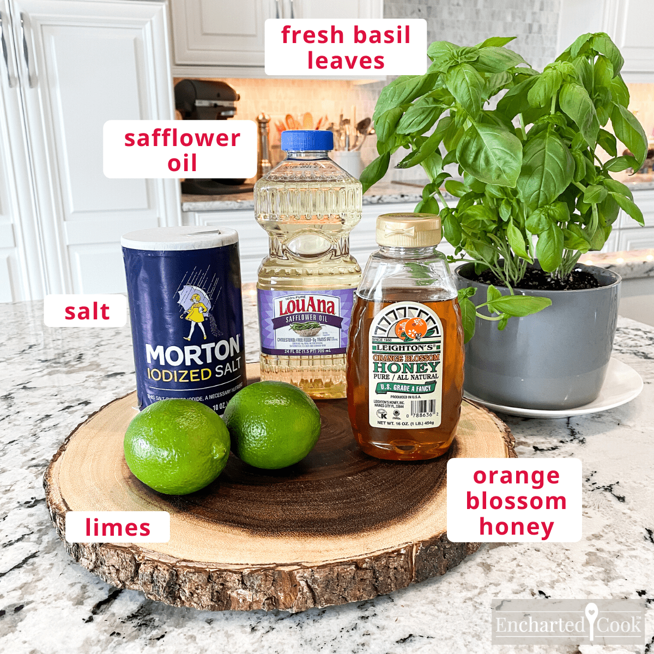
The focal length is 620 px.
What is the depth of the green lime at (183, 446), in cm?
49.8
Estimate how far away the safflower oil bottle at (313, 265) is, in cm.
75.7
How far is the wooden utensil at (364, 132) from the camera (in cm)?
315.2
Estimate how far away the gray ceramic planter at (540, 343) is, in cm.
66.8
